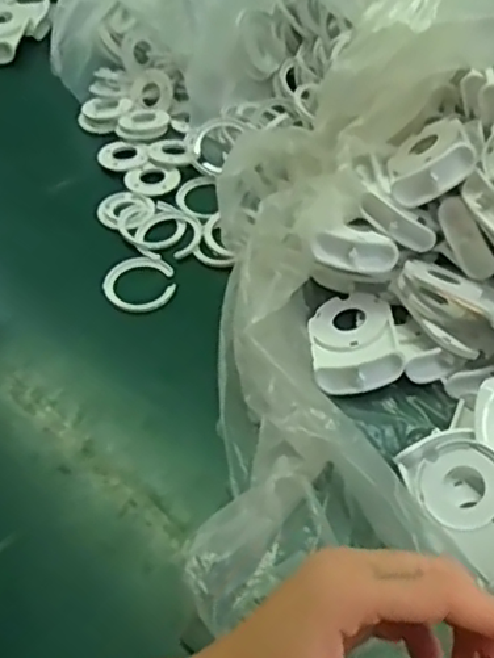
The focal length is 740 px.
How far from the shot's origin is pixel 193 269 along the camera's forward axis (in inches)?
22.42

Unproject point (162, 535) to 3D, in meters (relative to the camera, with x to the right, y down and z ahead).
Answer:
(-0.048, 0.118, 0.423)

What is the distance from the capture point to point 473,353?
473 millimetres

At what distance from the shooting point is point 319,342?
508 millimetres

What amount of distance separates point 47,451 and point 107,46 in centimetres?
44.7

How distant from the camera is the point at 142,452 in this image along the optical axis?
0.46 metres

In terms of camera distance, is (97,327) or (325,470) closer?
(325,470)

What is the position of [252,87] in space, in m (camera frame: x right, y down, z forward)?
(0.006, -0.219, 0.682)

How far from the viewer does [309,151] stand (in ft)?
1.91

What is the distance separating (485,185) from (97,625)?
344 millimetres

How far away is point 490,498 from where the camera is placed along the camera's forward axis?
1.327 feet

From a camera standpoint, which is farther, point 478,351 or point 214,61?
point 214,61

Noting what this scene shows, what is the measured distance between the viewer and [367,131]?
51.7 cm

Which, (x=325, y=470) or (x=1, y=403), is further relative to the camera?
(x=1, y=403)

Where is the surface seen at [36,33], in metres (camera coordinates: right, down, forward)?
(-0.217, -0.305, 0.797)

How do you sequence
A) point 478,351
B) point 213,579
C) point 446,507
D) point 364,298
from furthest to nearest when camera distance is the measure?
point 364,298 → point 478,351 → point 446,507 → point 213,579

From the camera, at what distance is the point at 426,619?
0.26 m

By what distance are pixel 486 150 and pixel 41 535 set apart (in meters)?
0.36

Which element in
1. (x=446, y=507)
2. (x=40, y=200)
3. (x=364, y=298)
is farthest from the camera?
(x=40, y=200)

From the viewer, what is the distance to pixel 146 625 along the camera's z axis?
1.251ft

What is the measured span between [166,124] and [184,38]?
0.242 ft

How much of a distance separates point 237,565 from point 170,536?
2.61 inches

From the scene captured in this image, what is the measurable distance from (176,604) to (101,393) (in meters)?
0.16
